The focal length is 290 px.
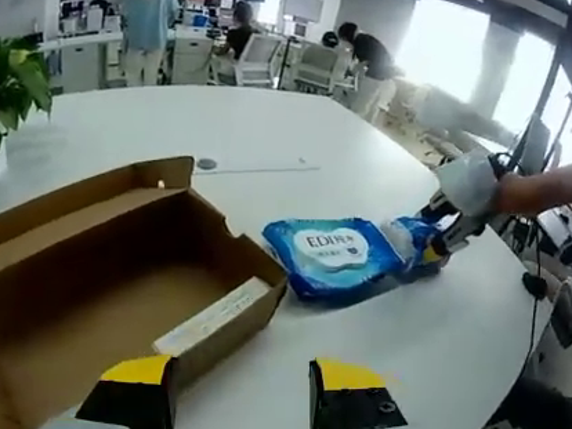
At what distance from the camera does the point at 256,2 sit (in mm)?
2499

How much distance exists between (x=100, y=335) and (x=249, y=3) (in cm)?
325.9

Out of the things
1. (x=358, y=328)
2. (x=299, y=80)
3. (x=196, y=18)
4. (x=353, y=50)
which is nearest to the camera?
(x=358, y=328)

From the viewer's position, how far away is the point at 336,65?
109.90 inches

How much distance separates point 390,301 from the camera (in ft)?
1.234

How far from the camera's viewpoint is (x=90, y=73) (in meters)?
2.171

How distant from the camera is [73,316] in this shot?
0.234 m

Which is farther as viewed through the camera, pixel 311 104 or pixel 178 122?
pixel 311 104

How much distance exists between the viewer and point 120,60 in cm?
220.5

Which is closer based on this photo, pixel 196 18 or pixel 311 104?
pixel 311 104

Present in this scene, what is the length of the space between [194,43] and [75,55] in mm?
1217

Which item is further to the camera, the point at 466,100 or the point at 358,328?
the point at 466,100

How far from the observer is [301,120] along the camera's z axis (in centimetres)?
85.2

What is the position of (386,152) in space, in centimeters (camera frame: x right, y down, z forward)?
(30.4, -18.5, 82.7)

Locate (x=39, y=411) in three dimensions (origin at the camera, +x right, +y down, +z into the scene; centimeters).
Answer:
(-21.5, 18.1, 14.3)

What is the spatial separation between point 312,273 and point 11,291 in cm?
32.8

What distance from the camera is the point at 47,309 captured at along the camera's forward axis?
0.219 meters

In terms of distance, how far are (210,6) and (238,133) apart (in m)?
5.679

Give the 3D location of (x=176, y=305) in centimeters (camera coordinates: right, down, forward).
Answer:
(-11.7, 9.9, 28.9)

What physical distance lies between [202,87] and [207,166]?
0.565m

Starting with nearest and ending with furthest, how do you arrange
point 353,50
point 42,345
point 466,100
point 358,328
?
point 42,345, point 358,328, point 353,50, point 466,100

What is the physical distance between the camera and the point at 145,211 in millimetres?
277

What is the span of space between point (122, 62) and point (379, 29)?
171.01 inches
